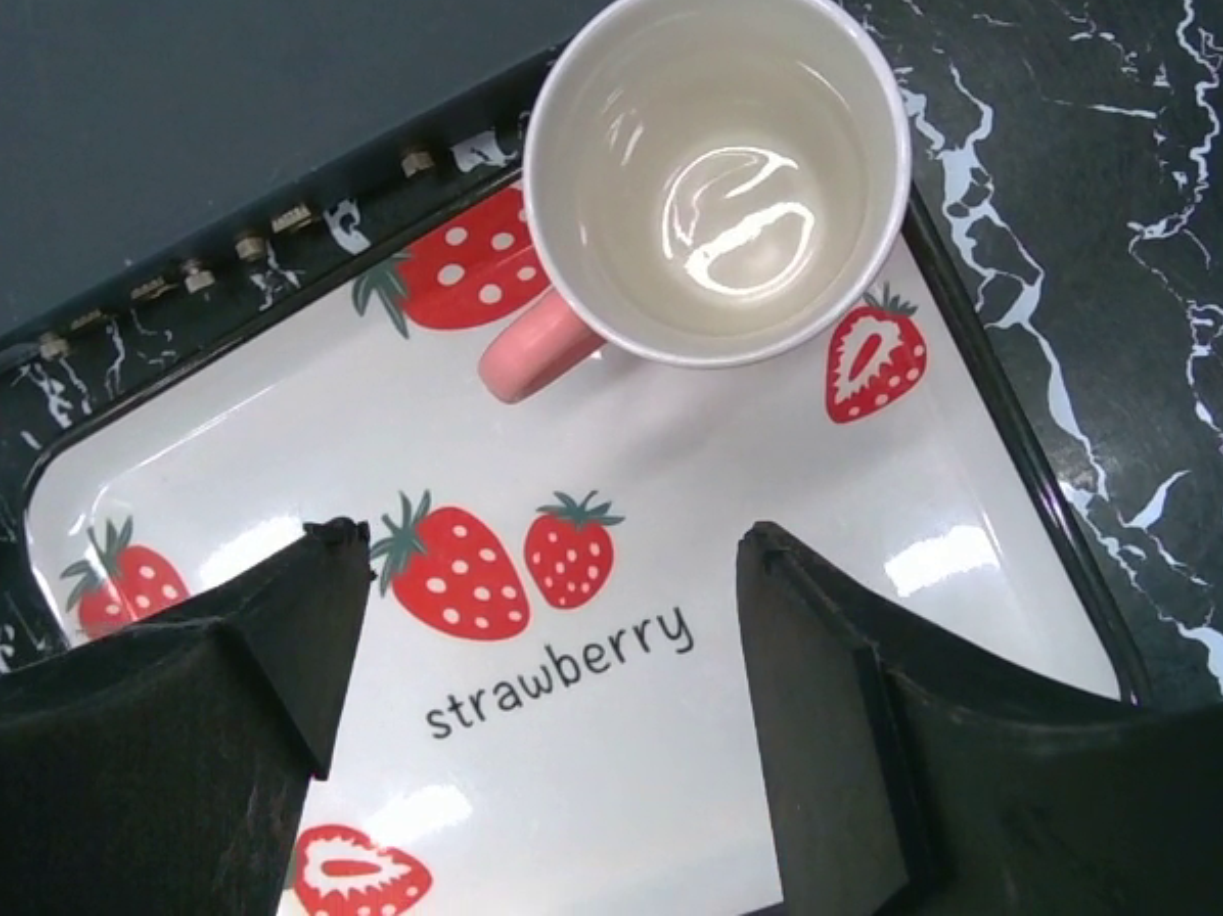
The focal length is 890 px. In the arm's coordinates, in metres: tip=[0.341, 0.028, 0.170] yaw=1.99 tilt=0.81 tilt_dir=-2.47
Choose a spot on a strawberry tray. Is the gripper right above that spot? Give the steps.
Strawberry tray: at (952, 485)
Spot straight below the gripper: (679, 441)
Offset right in the image ~ 0.087 m
Offset up in the image ~ -0.013 m
Image right, in the arm's axes = (cos(yaw), sin(yaw)) = (cos(1.99), sin(1.99)) = (-0.407, 0.913)
Image up, in the arm's axes = (-sin(yaw), cos(yaw)) = (-0.913, -0.407)
Move = offset right * image right + offset up * image up = 0.087 * (-0.407, 0.913) + (-0.013) * (-0.913, -0.407) = (-0.024, 0.085) m
Target = tip + move = (0.341, 0.028) + (-0.024, 0.085) = (0.317, 0.113) m
Distance to move = sqrt((-0.024)**2 + 0.085**2) = 0.088 m
Lined up (within 0.02 m)? 0.088 >= 0.02, so no
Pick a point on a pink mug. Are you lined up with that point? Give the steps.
Pink mug: at (716, 168)
Spot straight below the gripper: (679, 441)
Offset right in the image ~ 0.013 m
Offset up in the image ~ 0.087 m
Image right, in the arm's axes = (cos(yaw), sin(yaw)) = (cos(1.99), sin(1.99)) = (-0.407, 0.913)
Image up, in the arm's axes = (-sin(yaw), cos(yaw)) = (-0.913, -0.407)
Move = offset right * image right + offset up * image up = 0.013 * (-0.407, 0.913) + 0.087 * (-0.913, -0.407) = (-0.085, -0.024) m
Target = tip + move = (0.341, 0.028) + (-0.085, -0.024) = (0.256, 0.004) m
Distance to move = sqrt((-0.085)**2 + (-0.024)**2) = 0.088 m
Lined up (within 0.02 m)? 0.088 >= 0.02, so no
